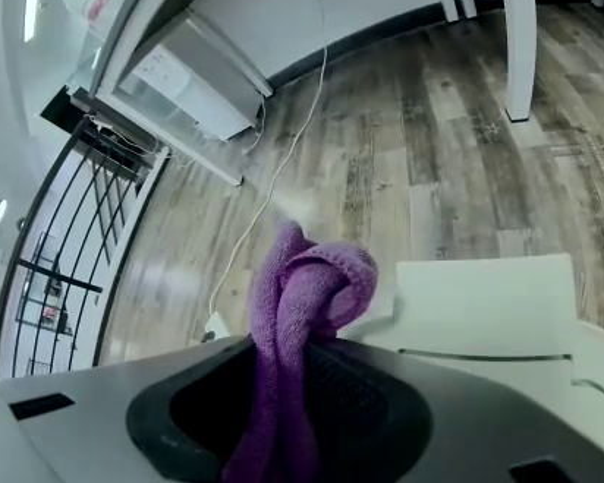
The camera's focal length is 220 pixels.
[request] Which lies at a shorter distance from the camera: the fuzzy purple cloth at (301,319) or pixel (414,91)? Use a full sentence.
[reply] For the fuzzy purple cloth at (301,319) versus pixel (414,91), closer to the camera is the fuzzy purple cloth at (301,319).
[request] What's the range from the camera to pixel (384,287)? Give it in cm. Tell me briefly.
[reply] The camera sees pixel (384,287) at a depth of 51.0 cm.
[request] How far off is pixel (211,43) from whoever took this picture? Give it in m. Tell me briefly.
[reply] Along the camera's viewing axis, pixel (211,43) is 0.896 m out.
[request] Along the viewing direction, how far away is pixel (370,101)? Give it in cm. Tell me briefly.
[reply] Along the camera's viewing axis, pixel (370,101) is 74.8 cm out.
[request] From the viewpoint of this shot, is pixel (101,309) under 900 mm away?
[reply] Nope.
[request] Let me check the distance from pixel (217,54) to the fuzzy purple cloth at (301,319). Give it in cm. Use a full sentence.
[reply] The vector from pixel (217,54) to the fuzzy purple cloth at (301,319) has a length of 143.7 cm.
